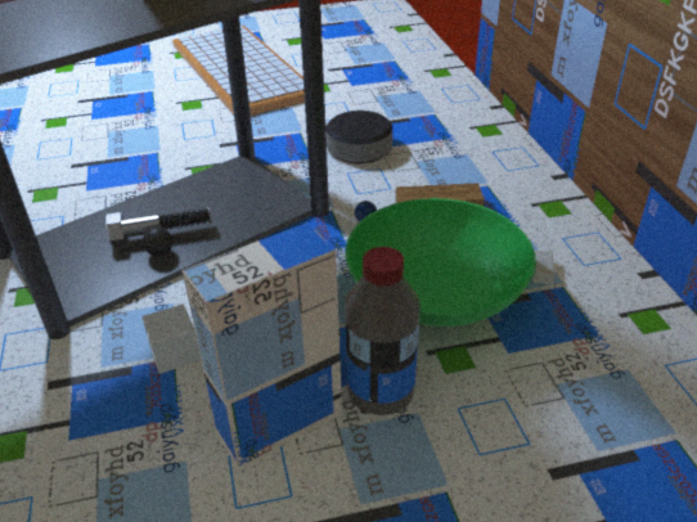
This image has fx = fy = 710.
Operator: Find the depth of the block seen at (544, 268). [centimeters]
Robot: 70.9
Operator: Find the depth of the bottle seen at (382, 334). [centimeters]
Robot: 52.6
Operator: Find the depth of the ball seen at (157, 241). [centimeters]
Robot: 72.1
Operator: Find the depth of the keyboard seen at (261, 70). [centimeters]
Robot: 108.1
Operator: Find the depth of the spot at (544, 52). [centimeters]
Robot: 122.3
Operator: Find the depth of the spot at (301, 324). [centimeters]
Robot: 49.7
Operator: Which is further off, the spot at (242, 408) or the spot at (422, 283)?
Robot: spot at (422, 283)
